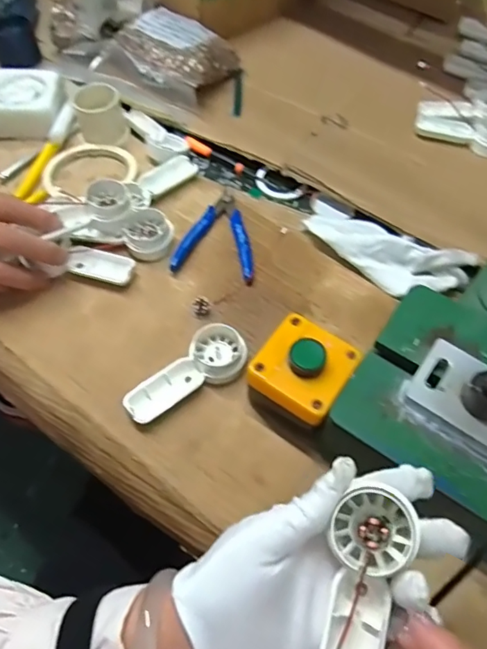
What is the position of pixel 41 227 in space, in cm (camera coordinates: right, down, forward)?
(-18.4, -8.8, 46.3)

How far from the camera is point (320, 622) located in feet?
0.890

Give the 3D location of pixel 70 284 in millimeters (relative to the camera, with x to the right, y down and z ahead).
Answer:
(-169, -39, 496)

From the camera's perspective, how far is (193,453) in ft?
1.329

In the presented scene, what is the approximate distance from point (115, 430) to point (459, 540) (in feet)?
0.878

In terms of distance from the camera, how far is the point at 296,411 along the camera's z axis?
0.380 m

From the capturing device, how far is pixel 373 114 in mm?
672

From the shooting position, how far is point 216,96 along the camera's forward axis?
62.2 cm

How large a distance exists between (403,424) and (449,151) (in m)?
0.398

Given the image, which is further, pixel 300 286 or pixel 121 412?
pixel 300 286

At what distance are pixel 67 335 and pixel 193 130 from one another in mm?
292

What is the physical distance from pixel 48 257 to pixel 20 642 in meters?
0.296

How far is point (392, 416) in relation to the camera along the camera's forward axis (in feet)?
1.200

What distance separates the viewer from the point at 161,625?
0.271 m

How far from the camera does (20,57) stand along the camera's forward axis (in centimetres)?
64.7

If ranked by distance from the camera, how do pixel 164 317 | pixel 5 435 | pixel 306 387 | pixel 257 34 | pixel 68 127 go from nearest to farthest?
pixel 306 387, pixel 164 317, pixel 68 127, pixel 257 34, pixel 5 435

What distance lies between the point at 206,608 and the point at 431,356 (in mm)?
235

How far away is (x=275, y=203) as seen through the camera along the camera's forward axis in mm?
559

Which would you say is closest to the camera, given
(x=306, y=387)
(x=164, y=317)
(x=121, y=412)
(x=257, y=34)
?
(x=306, y=387)

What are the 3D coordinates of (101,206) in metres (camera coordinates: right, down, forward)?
(-0.139, -0.115, 0.498)

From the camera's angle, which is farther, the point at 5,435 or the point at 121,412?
the point at 5,435

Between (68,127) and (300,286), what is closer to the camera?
(300,286)

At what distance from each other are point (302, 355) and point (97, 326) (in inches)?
7.88
